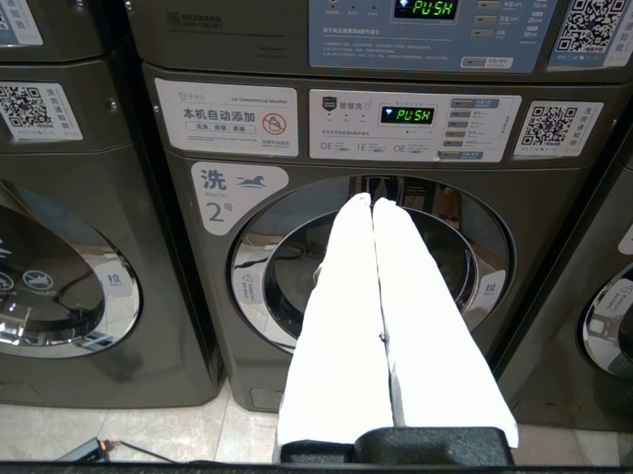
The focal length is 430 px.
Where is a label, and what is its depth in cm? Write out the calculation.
Pixel: (223, 118)
Opposite edges: (162, 113), (297, 123)
Size in the image = sqrt((297 - 162)**2 + (123 - 113)**2) = 135 px
Real size ~ 18.8 cm
Depth = focal length * real size / size in the image = 430 * 18.8 / 135 = 59.9 cm
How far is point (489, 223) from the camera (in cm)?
74.1
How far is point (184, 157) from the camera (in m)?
0.651
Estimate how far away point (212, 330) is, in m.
1.145
